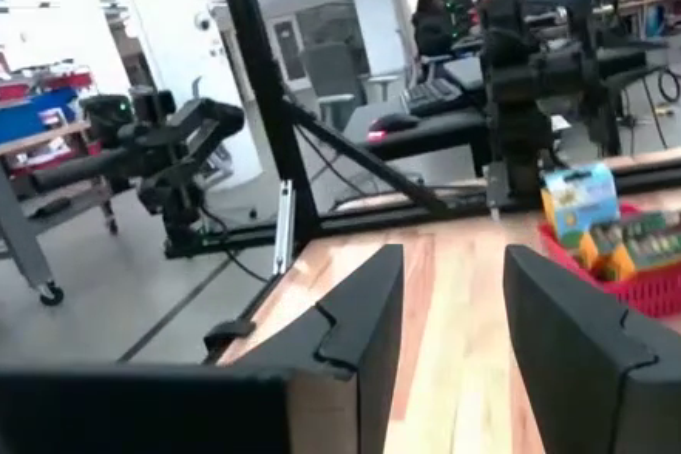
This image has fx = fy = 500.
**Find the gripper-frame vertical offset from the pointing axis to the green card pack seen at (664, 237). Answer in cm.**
down: 13.8 cm

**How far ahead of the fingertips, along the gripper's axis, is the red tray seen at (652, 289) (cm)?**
27.7 cm

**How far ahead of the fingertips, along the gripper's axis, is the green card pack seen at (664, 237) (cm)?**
28.3 cm

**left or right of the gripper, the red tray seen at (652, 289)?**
right

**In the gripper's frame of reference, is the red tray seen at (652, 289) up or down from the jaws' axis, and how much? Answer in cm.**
down: 18.6 cm

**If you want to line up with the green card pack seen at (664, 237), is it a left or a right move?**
right

